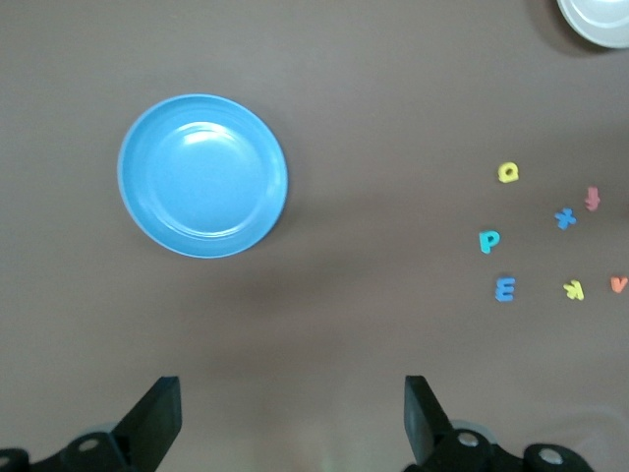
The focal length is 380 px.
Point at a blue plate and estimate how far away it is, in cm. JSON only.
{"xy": [203, 176], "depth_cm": 47.1}
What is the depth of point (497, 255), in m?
0.56
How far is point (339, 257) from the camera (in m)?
0.53
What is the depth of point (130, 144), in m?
0.44
